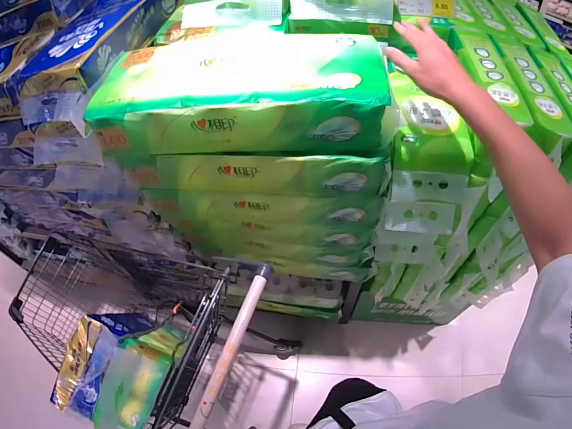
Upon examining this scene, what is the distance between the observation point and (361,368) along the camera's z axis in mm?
1481

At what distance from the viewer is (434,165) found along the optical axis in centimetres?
59.0

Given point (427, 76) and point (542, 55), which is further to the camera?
point (542, 55)

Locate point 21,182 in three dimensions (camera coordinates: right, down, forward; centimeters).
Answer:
(-85.3, -10.9, 89.4)

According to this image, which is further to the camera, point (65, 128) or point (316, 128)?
point (65, 128)

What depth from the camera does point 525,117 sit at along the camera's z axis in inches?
19.25

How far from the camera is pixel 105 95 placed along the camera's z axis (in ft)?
1.830

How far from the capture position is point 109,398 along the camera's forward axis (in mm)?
562

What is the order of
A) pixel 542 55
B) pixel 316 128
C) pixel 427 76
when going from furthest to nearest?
pixel 542 55
pixel 316 128
pixel 427 76

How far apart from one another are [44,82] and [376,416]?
920mm

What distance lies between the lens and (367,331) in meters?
1.518

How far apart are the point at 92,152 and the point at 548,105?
90.8 cm

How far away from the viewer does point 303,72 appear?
1.765ft

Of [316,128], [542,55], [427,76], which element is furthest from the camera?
[542,55]

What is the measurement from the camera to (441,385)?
1364mm

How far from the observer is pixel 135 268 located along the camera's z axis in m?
1.517

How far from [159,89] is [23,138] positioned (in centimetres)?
46.8

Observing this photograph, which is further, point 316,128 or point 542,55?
point 542,55

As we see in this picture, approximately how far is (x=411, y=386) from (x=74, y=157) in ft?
5.133

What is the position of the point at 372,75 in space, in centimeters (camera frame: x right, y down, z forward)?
(13.7, -22.5, 52.4)

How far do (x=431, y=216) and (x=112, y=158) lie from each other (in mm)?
664

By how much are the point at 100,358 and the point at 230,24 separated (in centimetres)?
73.3

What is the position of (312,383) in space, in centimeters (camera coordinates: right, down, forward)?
(11.7, 75.6, 144.3)
